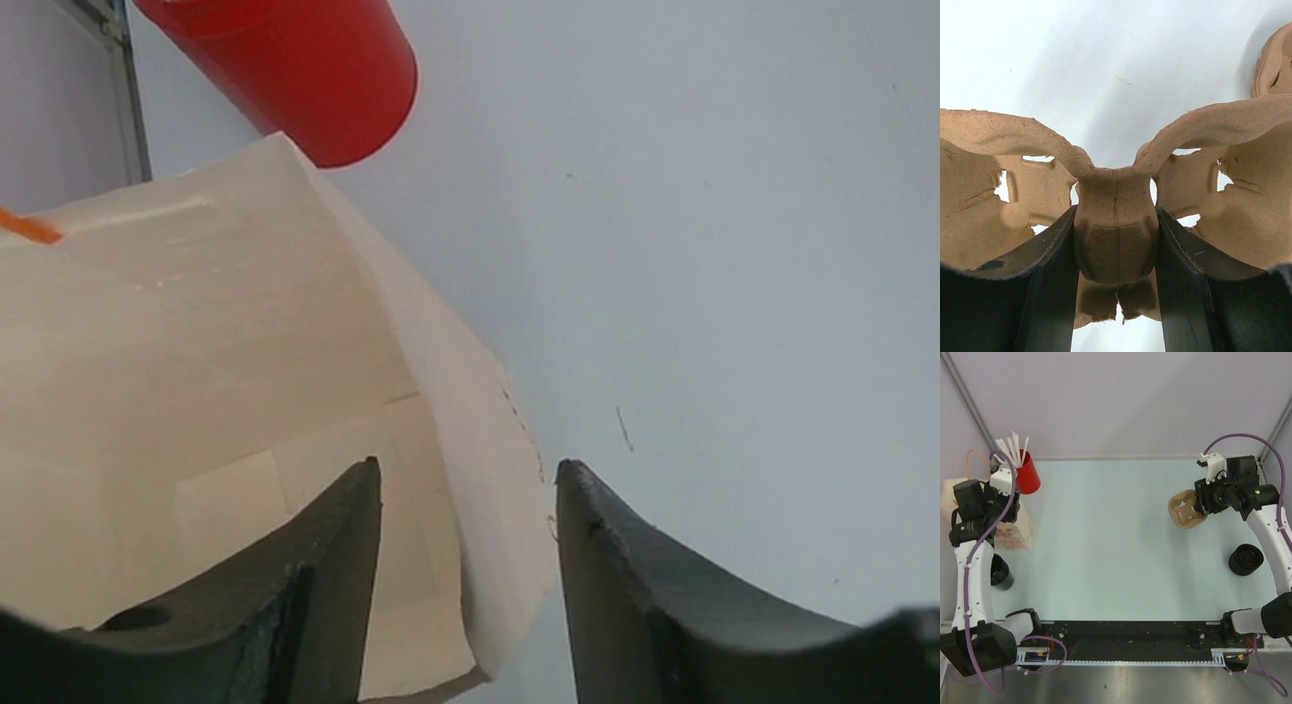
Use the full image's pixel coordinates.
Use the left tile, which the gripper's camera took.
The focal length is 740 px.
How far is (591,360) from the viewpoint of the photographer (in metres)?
0.39

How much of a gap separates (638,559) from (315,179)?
0.354 feet

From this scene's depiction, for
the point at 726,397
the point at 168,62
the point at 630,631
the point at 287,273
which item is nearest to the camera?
the point at 630,631

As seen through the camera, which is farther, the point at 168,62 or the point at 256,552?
the point at 168,62

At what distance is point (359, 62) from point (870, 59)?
26.7 cm

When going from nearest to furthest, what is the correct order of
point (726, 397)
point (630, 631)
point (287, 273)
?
point (630, 631) → point (287, 273) → point (726, 397)

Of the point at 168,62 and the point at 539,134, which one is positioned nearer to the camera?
the point at 539,134

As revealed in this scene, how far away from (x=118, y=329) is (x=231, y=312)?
0.04 m

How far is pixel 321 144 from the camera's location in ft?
1.41

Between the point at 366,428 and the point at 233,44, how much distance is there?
0.653ft

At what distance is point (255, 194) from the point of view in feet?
0.52

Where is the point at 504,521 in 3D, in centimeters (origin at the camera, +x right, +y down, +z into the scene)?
(1.2, 5.7, 24.6)

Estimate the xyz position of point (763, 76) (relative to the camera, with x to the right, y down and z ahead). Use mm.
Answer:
(159, -148, 404)

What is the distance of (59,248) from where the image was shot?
172 millimetres

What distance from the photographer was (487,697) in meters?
0.37

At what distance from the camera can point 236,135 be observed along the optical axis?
47.7 centimetres

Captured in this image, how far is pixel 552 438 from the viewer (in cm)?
38.7

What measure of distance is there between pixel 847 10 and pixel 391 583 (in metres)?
0.39

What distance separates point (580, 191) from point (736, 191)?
0.08m

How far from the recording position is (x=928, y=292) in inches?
14.19

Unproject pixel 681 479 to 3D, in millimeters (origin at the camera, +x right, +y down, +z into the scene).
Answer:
(106, 64, 368)

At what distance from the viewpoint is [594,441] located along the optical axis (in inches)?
15.05
